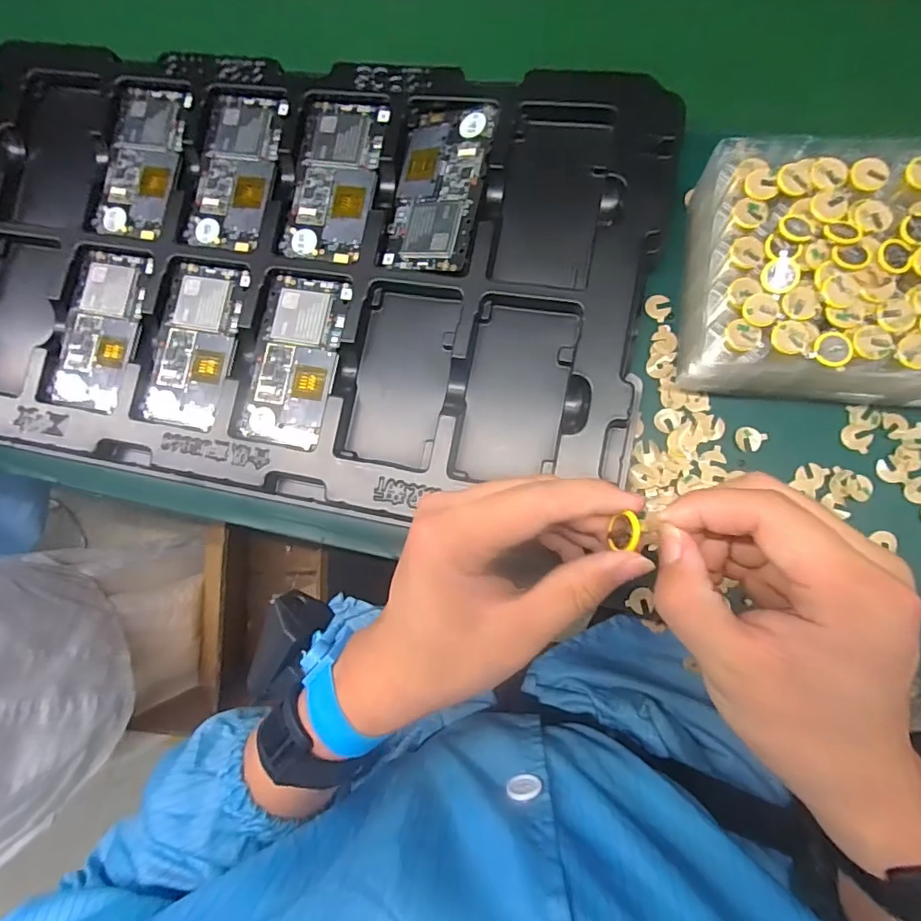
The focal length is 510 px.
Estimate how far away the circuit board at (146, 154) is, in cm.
41.5
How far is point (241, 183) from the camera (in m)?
0.40
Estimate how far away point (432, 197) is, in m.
0.37
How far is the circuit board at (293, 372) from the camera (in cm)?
37.6
